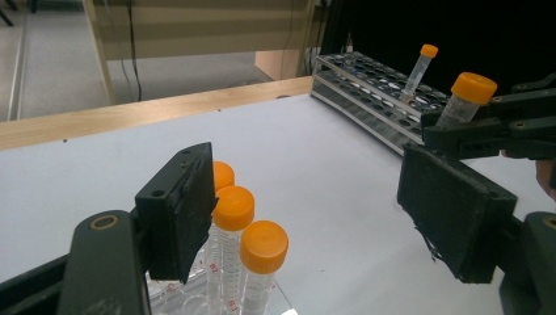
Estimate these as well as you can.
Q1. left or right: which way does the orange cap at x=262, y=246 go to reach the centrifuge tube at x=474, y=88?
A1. right

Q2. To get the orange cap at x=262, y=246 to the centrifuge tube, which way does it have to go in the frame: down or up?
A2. up

